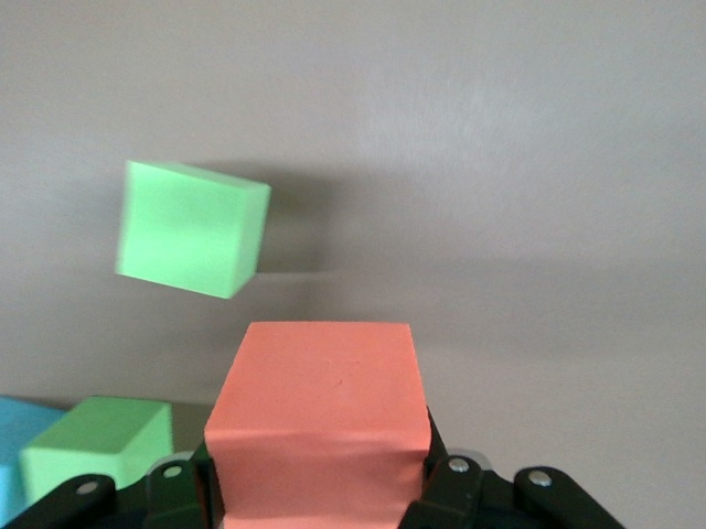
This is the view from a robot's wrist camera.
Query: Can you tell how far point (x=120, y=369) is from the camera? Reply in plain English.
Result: 0.306 metres or so.
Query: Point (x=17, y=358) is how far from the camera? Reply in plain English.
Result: About 0.306 metres from the camera.
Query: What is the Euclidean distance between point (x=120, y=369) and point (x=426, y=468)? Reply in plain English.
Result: Close to 0.267 metres.
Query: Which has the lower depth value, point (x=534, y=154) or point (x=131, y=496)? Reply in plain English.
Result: Pretty sure it's point (x=131, y=496).
